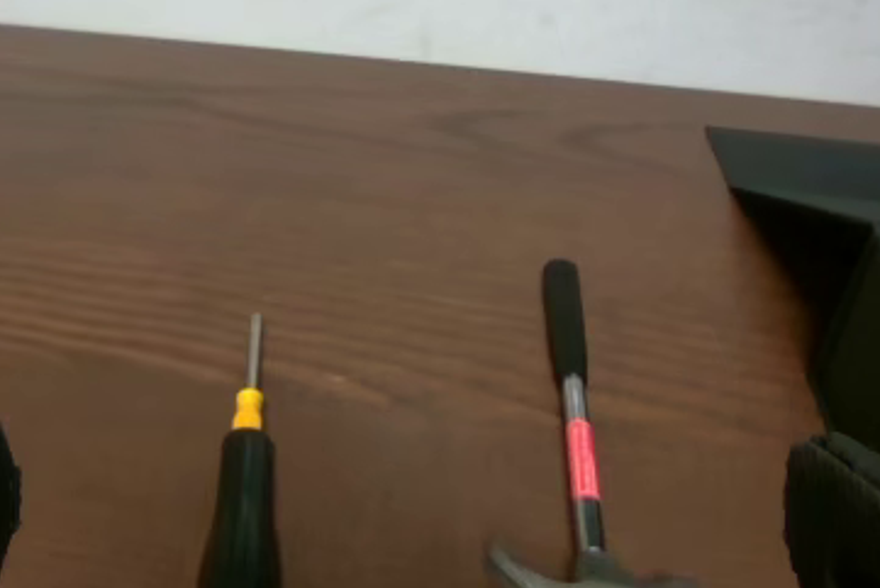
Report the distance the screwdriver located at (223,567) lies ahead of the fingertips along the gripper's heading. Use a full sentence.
Counting only the direction the gripper points, the screwdriver located at (223,567) is ahead of the jaw tips by 0.095 m.
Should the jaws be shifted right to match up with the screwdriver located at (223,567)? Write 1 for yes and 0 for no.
0
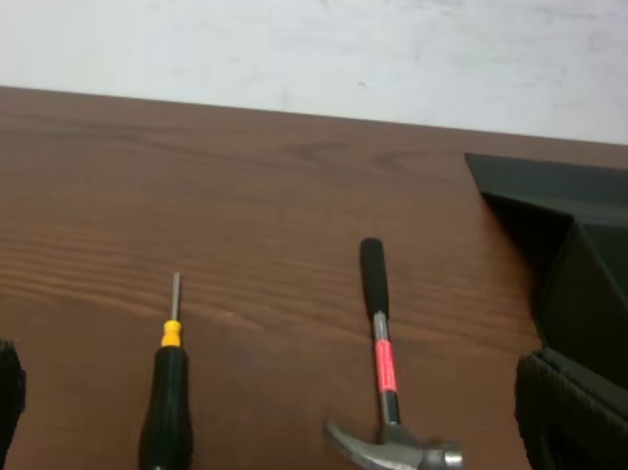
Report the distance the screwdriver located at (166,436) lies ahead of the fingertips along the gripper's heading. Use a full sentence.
Counting only the direction the gripper points, the screwdriver located at (166,436) is ahead of the jaw tips by 0.095 m.
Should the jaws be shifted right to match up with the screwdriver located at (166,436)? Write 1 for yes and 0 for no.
0
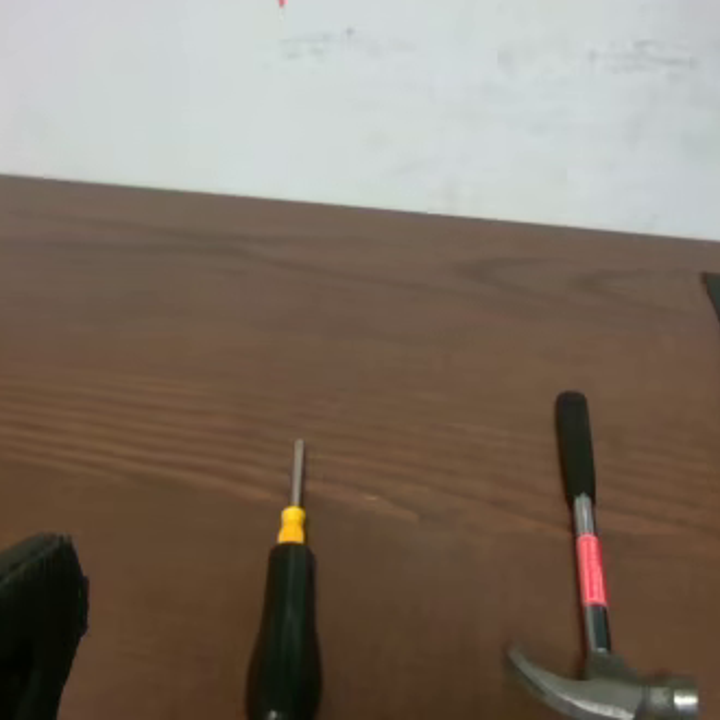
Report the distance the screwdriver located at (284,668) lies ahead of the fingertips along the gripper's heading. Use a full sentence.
Counting only the direction the gripper points, the screwdriver located at (284,668) is ahead of the jaw tips by 0.095 m.
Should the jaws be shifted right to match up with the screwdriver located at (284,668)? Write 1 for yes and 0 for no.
0
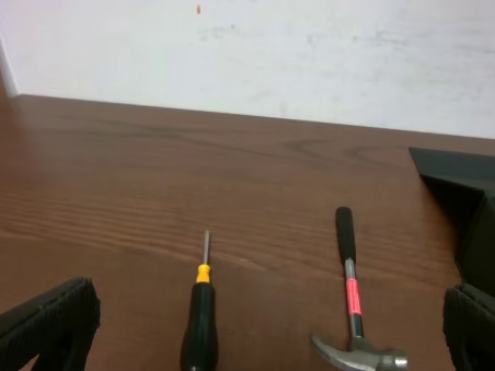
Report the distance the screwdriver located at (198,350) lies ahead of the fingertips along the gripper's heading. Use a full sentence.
Counting only the direction the gripper points, the screwdriver located at (198,350) is ahead of the jaw tips by 0.091 m.
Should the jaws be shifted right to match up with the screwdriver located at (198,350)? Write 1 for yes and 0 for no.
0
